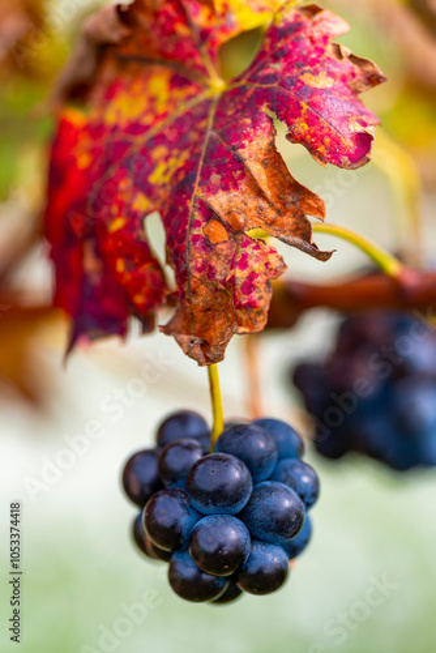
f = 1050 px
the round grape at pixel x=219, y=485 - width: 0.6 inches
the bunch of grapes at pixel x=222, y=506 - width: 1.7 inches
